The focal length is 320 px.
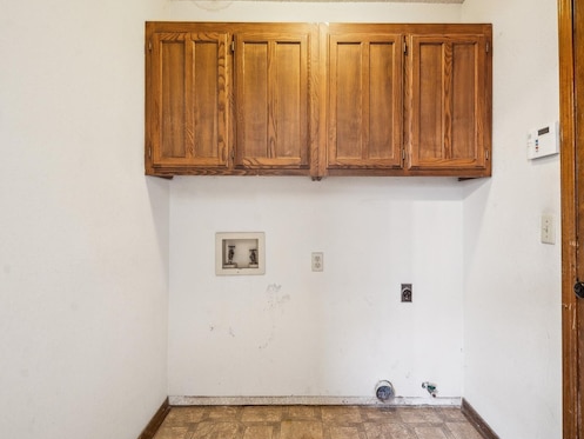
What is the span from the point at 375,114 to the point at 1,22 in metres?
1.44

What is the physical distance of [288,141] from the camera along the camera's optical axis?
167 cm

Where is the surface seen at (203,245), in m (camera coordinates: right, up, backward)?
(-0.55, -0.16, -2.04)

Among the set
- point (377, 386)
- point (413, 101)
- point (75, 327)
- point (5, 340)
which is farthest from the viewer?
point (377, 386)

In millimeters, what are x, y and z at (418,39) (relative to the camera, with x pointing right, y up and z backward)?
(671, 947, -1603)

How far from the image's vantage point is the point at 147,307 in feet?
5.77

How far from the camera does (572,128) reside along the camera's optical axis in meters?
1.08

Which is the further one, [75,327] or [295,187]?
[295,187]

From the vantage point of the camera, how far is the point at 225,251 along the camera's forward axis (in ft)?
6.72

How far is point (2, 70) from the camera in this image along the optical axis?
0.91 m

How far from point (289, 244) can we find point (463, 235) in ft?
3.61

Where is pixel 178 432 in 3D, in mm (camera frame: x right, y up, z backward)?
(-619, -1166, -1798)

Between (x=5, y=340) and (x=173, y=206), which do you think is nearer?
(x=5, y=340)

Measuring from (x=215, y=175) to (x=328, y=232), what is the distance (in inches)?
30.2

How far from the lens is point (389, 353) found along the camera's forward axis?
6.52ft

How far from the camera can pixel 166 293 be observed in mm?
2012

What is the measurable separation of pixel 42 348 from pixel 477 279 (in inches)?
78.2

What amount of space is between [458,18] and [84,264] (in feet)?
7.98

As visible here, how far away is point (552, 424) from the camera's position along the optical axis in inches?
47.8

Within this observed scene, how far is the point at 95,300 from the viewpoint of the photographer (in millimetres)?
1307

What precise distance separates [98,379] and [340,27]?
197 cm

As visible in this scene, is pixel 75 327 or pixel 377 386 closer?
pixel 75 327

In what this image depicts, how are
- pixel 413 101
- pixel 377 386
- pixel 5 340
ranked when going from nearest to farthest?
pixel 5 340 < pixel 413 101 < pixel 377 386
